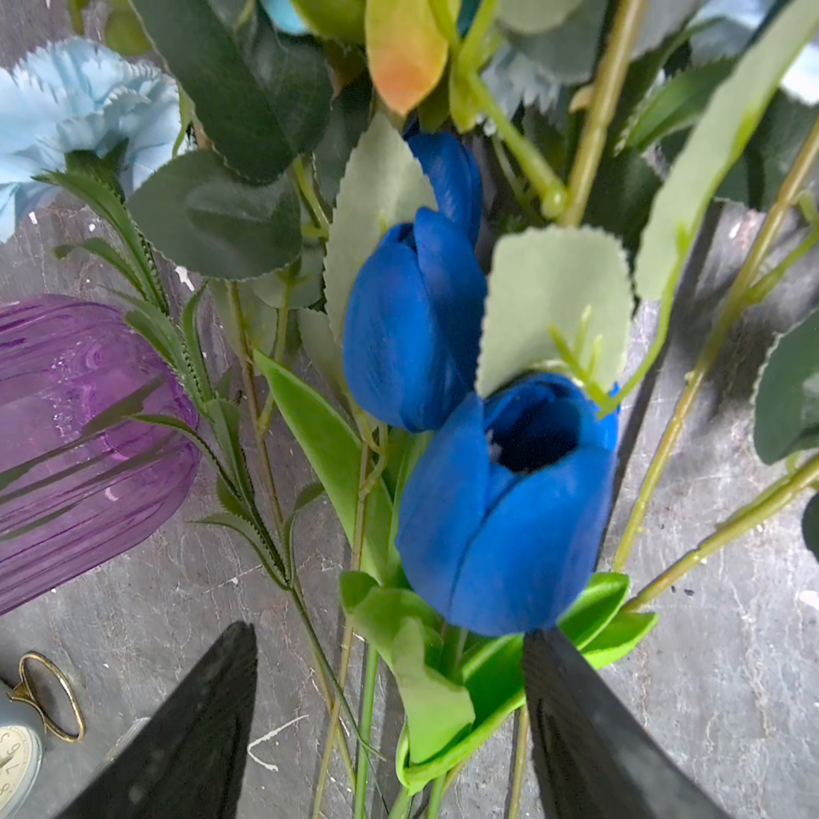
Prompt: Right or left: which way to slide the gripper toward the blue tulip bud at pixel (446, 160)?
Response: Looks like right.

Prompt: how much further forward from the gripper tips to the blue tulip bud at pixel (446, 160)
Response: 58 mm along the approach axis.

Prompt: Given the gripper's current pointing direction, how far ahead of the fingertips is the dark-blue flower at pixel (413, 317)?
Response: The dark-blue flower at pixel (413, 317): 25 mm.

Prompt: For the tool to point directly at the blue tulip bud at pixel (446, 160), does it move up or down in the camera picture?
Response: Up in the wrist-cam view.

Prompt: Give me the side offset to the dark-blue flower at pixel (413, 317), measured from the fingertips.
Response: Roughly 5 mm right.

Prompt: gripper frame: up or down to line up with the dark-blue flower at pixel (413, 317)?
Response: It's up.

